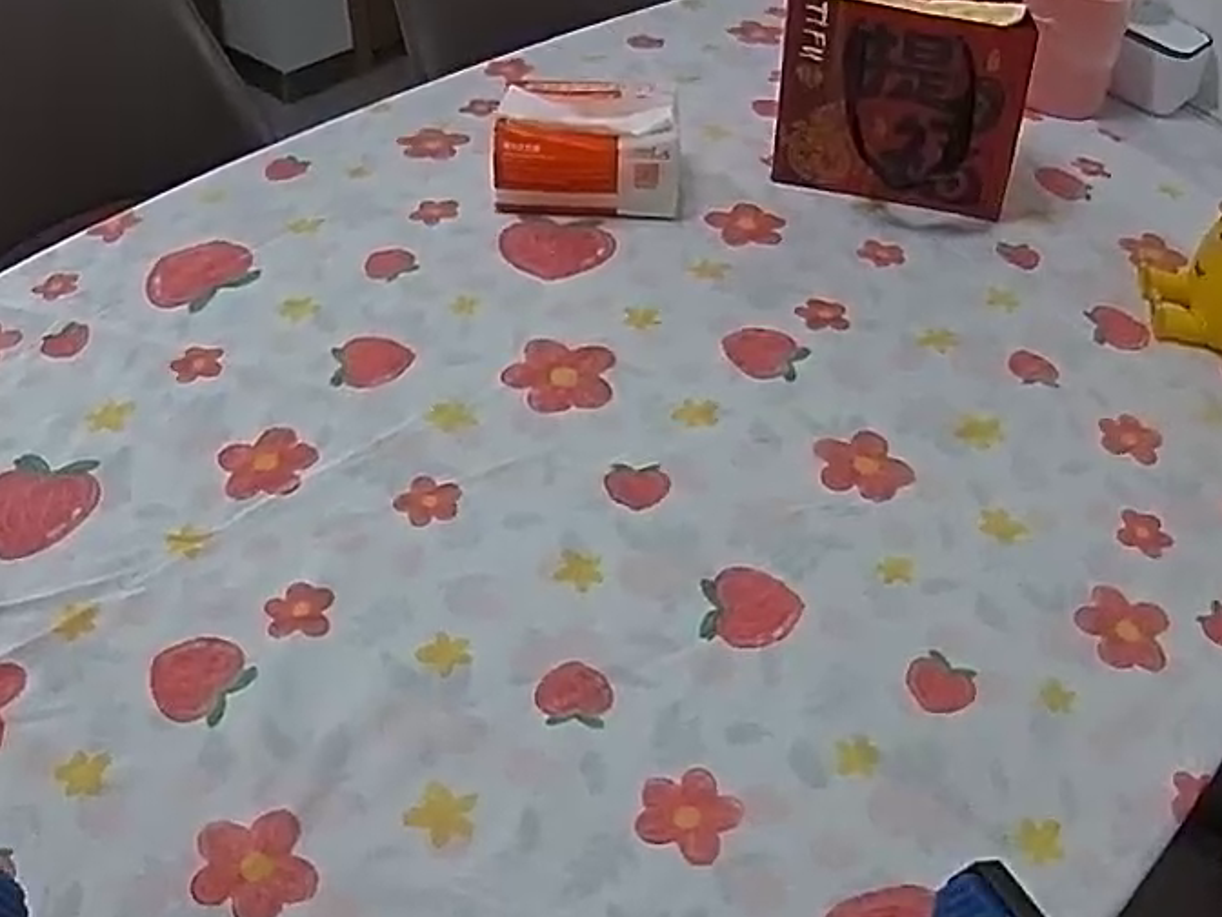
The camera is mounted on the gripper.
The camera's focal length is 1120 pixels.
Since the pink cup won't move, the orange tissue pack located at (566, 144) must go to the right in the image to meet it.
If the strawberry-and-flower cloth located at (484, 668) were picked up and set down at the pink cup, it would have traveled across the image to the right.
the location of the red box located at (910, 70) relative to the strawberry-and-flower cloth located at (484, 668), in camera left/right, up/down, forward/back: 0.292 m to the right, 0.386 m up and 0.159 m forward
